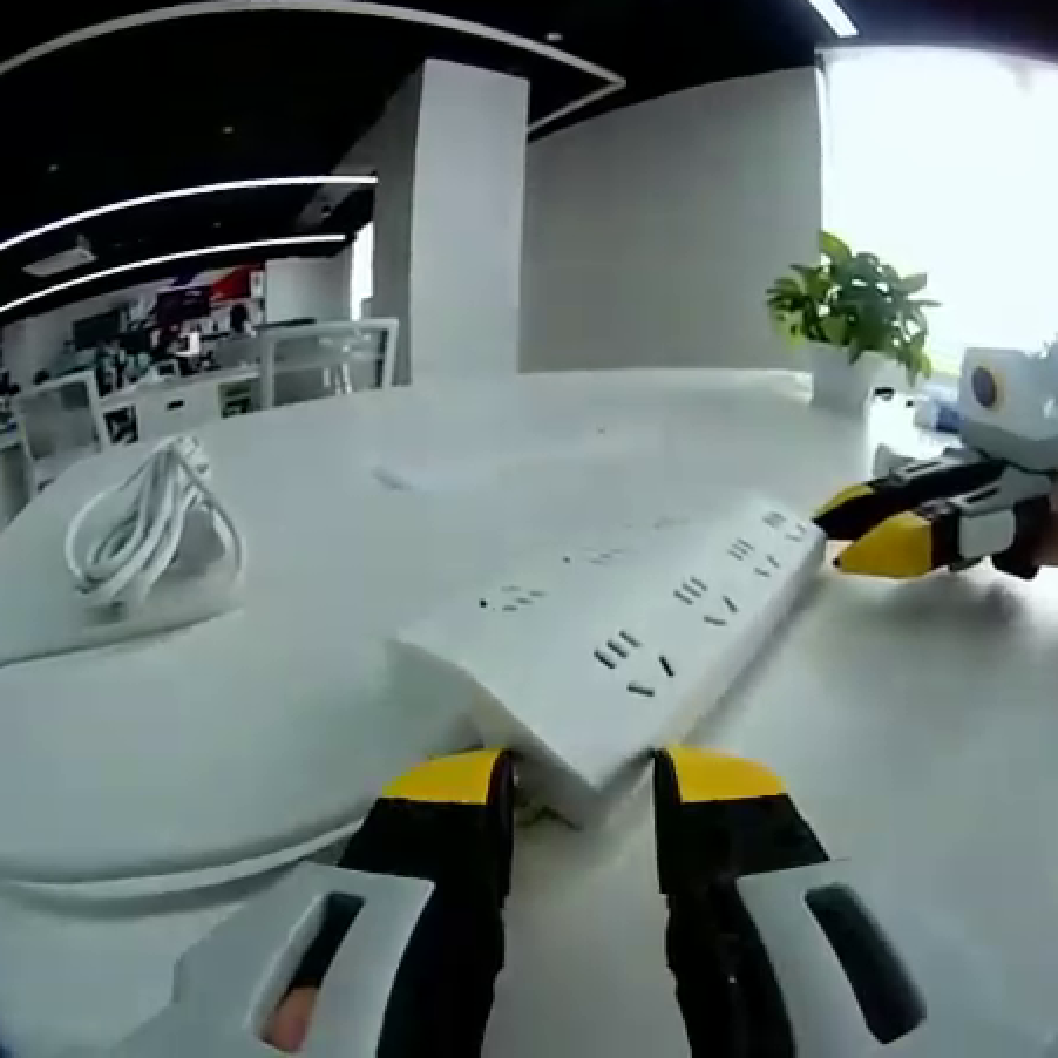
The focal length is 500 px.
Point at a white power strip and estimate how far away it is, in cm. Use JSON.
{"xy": [589, 658], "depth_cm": 13.0}
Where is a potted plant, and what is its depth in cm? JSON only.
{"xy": [845, 306], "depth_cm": 78.0}
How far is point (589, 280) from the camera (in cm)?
303.4
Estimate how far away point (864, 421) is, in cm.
73.5
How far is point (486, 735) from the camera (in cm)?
11.9
